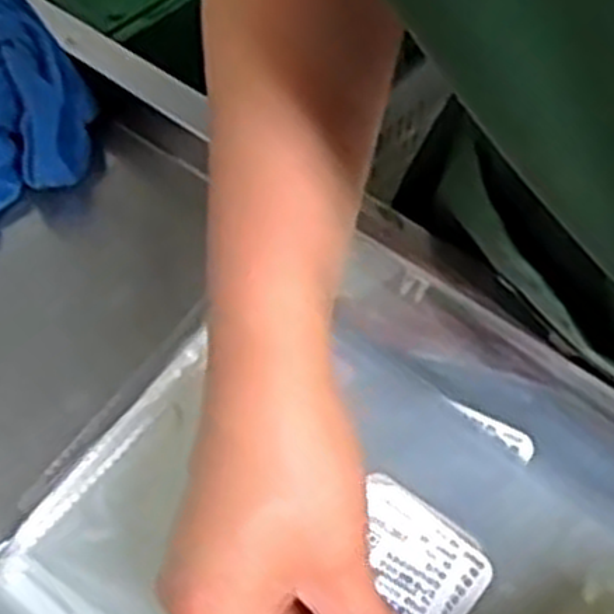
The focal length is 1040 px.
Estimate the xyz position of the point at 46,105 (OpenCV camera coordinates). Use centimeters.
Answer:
(-13.0, -10.1, 51.7)

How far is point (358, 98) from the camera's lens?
0.358 metres

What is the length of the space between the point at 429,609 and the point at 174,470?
122 mm

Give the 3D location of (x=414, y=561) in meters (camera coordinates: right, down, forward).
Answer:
(0.045, 0.106, 0.436)

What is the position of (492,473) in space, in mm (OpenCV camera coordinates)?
(82, 73, 461)

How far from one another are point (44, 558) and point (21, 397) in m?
0.087

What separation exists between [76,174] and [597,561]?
31.5 centimetres

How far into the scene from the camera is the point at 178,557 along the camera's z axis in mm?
322

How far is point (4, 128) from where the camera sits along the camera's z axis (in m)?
0.529

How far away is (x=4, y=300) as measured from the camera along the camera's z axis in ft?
1.706

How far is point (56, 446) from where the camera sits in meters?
0.478

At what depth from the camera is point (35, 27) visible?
0.520 m

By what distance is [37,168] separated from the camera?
52.4 cm

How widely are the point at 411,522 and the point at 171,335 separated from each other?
14.2 centimetres

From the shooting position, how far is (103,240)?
1.771 ft

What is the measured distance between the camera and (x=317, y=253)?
33.7 cm

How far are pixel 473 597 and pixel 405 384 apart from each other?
9.8cm

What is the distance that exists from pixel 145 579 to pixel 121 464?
0.167ft
